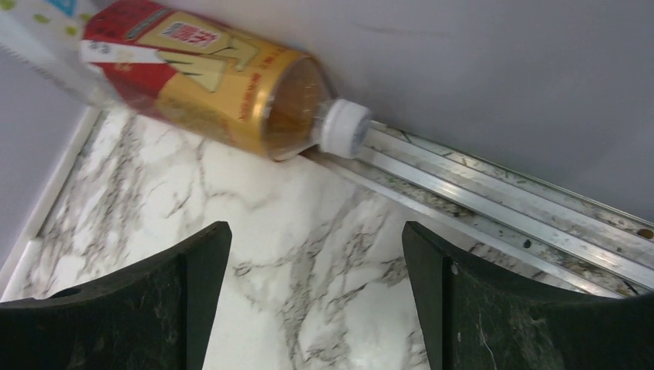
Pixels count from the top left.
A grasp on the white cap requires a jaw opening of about 0.9 inches.
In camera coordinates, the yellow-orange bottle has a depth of 7.0 inches.
